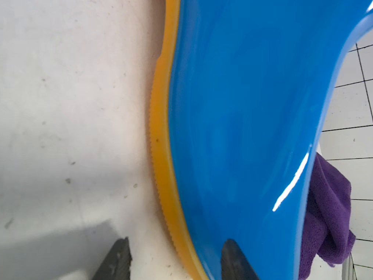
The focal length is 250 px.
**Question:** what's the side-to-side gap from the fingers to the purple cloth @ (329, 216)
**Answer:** right: 0.159m

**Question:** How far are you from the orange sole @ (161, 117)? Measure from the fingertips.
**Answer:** 0.048m

